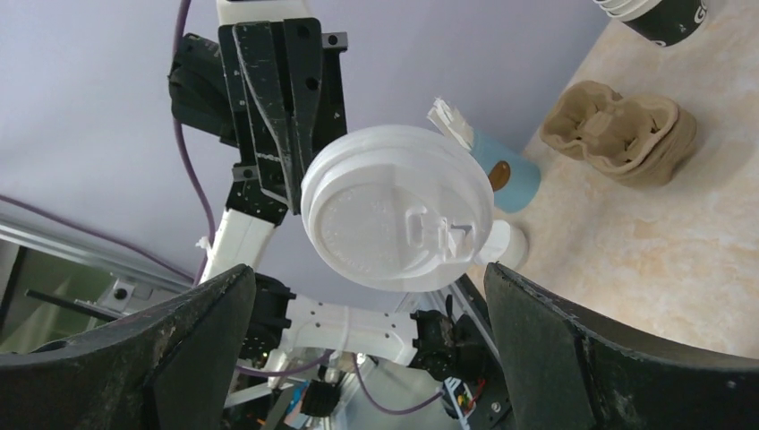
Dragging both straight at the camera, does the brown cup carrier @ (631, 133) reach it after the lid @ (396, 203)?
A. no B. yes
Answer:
B.
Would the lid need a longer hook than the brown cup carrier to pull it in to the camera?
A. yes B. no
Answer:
B.
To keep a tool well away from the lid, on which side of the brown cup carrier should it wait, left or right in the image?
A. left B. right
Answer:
B.
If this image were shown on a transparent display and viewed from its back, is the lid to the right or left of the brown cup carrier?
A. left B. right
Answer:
B.
